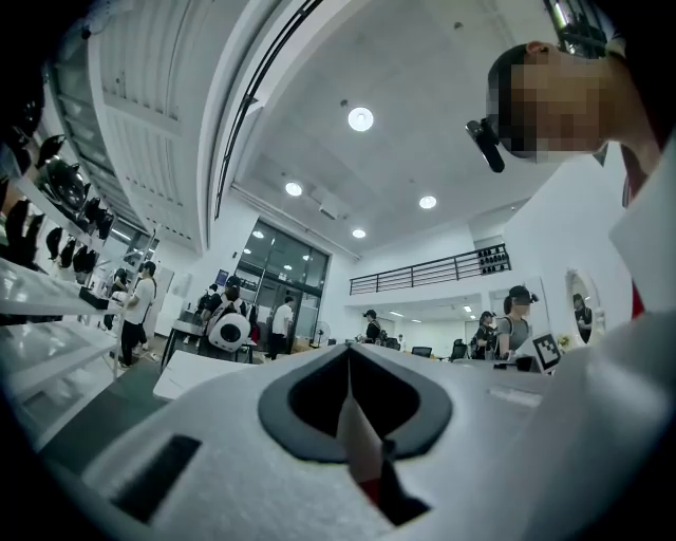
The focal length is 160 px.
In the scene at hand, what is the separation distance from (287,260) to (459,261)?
5800 millimetres

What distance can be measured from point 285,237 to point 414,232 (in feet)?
16.914

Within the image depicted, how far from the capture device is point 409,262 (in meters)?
5.519

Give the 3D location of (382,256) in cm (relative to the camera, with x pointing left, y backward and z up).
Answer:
(-177.5, -662.1, 49.9)

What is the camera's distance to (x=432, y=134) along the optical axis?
296.7cm

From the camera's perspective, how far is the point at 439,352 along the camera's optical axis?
635.1 cm

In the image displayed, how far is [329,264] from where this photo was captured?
685.4 cm

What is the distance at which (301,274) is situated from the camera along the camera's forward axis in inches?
240.65

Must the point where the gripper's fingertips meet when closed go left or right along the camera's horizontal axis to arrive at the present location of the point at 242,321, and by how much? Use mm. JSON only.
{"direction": "left", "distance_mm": 928}

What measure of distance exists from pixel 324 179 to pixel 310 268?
11.337 ft

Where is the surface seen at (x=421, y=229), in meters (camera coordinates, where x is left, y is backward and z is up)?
(-3.230, -5.876, 1.527)

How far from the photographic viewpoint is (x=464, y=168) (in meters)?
3.441

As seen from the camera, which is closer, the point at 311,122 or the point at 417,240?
the point at 311,122

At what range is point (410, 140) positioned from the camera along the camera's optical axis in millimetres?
3255

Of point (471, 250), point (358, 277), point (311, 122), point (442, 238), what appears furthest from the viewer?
point (358, 277)

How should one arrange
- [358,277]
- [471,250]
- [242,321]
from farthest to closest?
1. [358,277]
2. [471,250]
3. [242,321]

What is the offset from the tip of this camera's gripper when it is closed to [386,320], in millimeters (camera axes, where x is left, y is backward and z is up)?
(-2201, -7341, -2545)

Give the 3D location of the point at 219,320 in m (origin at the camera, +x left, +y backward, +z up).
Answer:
(1.146, -1.243, -0.497)

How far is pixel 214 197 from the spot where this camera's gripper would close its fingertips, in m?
3.147

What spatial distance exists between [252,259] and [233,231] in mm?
1078

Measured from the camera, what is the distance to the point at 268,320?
4.793 metres

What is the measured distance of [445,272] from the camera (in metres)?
4.369

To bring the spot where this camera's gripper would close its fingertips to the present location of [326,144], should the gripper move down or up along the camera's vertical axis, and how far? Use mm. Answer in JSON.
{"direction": "up", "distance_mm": 3488}

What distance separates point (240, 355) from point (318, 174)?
567.5 cm

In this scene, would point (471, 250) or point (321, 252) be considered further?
point (321, 252)

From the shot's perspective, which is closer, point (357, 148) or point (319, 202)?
point (357, 148)

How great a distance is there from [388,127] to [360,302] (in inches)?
230.94
